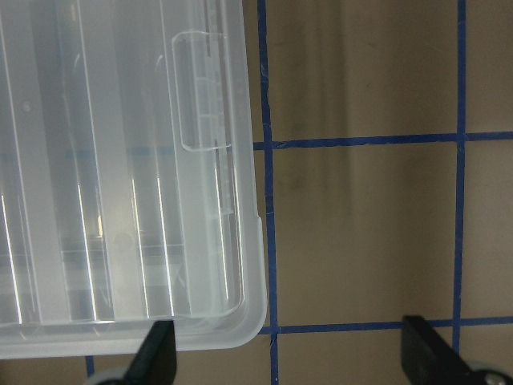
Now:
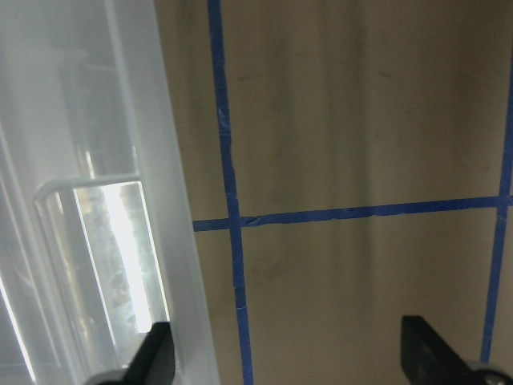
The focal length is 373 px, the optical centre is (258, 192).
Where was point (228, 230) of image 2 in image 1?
[263, 151]
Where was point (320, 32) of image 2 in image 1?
[329, 16]
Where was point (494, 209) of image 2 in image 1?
[455, 143]
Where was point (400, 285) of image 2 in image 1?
[387, 200]
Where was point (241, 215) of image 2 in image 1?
[273, 140]
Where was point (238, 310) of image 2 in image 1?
[267, 214]
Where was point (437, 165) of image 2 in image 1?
[410, 108]
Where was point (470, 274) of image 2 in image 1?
[440, 194]
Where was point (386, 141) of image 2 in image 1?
[374, 90]
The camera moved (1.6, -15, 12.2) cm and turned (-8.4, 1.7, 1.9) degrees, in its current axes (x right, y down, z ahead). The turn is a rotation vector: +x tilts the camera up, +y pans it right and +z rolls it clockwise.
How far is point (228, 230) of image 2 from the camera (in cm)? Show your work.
Same point in image 1: (263, 151)
Lens distortion: small
Corrected for the turn = (263, 151) rotated by (8.4, -1.7, -1.9) degrees = (250, 94)
Disparity in y = 94 − 230 = -136 px
Pixels from centre = 94 − 192 = -98 px
Depth = (focal length × move down − pixels from centre × move ahead) / disparity = (373 × (-15) − (-98) × 12.2) / (-136) = (-5595 − (-1195.6)) / (-136) = -4399.4 / (-136) = 32.3 cm
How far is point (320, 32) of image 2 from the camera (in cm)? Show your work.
Same point in image 1: (329, 16)
Lens distortion: small
Corrected for the turn = (329, 16) rotated by (8.4, -1.7, -1.9) degrees = (316, -58)
Disparity in y = -58 − 32 = -90 px
Pixels from centre = -58 − 192 = -250 px
Depth = (focal length × move down − pixels from centre × move ahead) / disparity = (373 × (-15) − (-250) × 12.2) / (-90) = (-5595 − (-3050)) / (-90) = -2545 / (-90) = 28.3 cm
